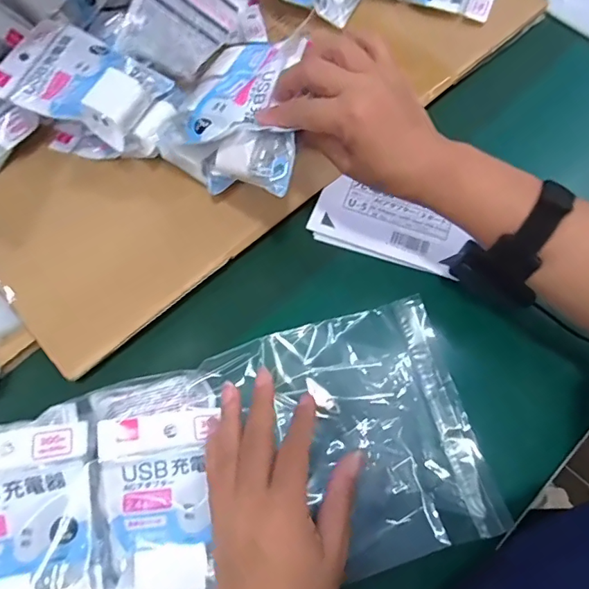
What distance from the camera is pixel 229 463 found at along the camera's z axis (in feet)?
0.988

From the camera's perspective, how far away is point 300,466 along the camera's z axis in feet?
0.938

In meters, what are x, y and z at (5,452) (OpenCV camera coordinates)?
(-0.189, 0.104, 0.327)

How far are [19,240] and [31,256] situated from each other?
0.022m

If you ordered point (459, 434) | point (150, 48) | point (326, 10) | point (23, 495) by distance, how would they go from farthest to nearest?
point (326, 10)
point (150, 48)
point (459, 434)
point (23, 495)

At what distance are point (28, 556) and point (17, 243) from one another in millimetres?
271

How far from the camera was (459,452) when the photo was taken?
1.223 ft

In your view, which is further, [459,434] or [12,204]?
[12,204]

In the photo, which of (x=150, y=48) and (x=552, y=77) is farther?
(x=552, y=77)

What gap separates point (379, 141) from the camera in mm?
331

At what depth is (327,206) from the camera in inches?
18.18

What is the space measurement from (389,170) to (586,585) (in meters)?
0.266

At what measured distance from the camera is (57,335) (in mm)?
413

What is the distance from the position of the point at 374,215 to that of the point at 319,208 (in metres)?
0.053

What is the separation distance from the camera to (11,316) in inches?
16.72

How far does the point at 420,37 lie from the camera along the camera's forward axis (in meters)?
0.536

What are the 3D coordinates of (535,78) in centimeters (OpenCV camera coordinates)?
(30.8, -27.5, 61.0)

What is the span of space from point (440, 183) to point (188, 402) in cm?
24.2

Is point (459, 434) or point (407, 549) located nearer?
point (407, 549)

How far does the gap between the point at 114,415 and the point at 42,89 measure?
29.6 centimetres

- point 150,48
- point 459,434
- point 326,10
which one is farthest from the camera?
point 326,10

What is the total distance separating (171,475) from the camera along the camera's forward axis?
1.133 feet

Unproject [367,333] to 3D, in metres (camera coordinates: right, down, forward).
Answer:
(0.064, 0.034, 0.415)
